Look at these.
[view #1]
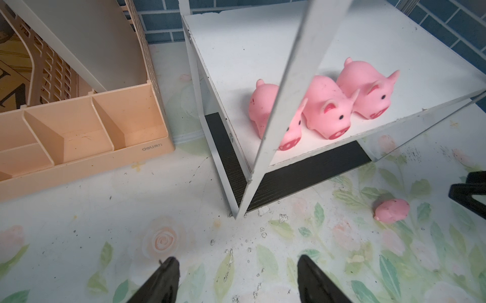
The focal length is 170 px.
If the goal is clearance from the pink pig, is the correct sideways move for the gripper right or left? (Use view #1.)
left
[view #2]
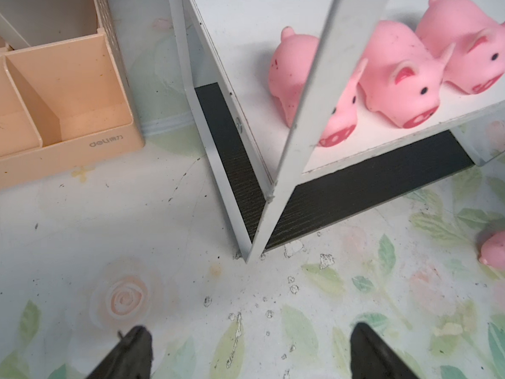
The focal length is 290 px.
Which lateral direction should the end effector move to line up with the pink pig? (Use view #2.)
right
